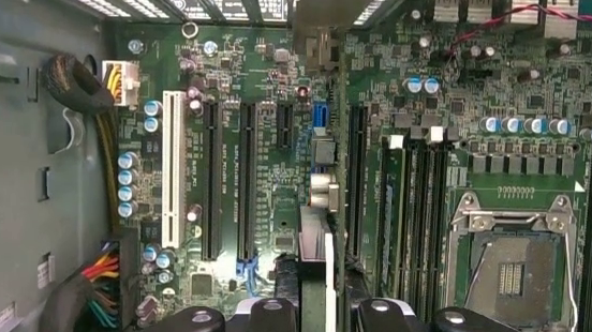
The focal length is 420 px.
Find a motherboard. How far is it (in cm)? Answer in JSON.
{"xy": [456, 146], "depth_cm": 24.2}
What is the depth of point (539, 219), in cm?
24.5
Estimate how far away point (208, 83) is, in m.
0.237
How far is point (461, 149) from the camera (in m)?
0.243
